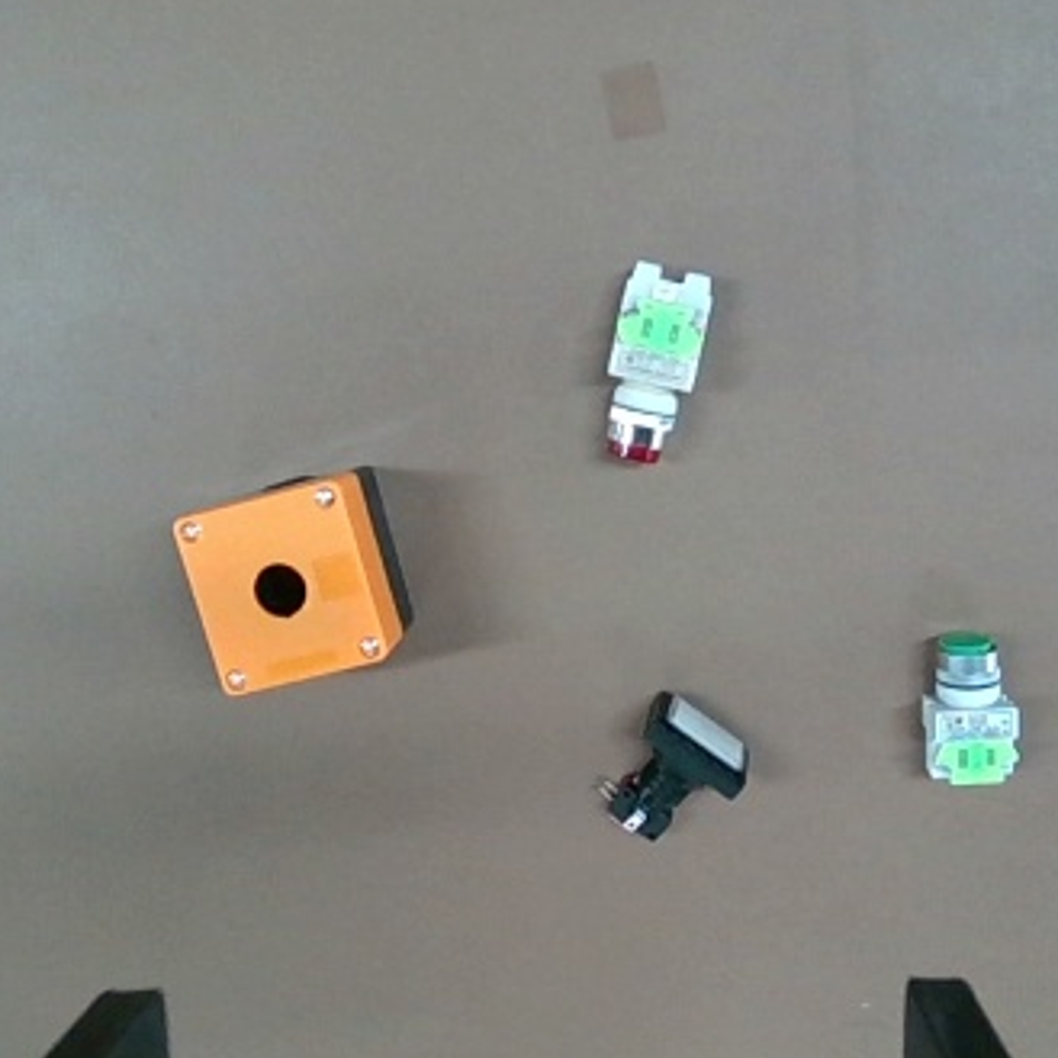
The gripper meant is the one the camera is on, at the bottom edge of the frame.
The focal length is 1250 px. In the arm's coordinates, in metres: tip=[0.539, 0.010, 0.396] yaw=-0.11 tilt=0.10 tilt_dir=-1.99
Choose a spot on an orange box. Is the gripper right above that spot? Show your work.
Orange box: pixel (297, 577)
Where the gripper would land: (628, 518)
Error right in the image ≈ -0.135 m
Error up in the image ≈ -0.014 m
Image right, in the arm's axes = (cos(yaw), sin(yaw)) = (cos(-0.11), sin(-0.11)) = (0.994, -0.110)
Image up, in the arm's axes = (-sin(yaw), cos(yaw)) = (0.110, 0.994)
Move = error right × image right + error up × image up = -0.135 × (0.994, -0.110) + (-0.014) × (0.110, 0.994) = (-0.136, 0.001) m
Target = tip + move = (0.539, 0.010) + (-0.136, 0.001) = (0.403, 0.011) m
Length of the move = √((-0.136)² + 0.001²) = 0.136 m
Lined up (within 0.02 m)? 0.136 ≥ 0.02, so no
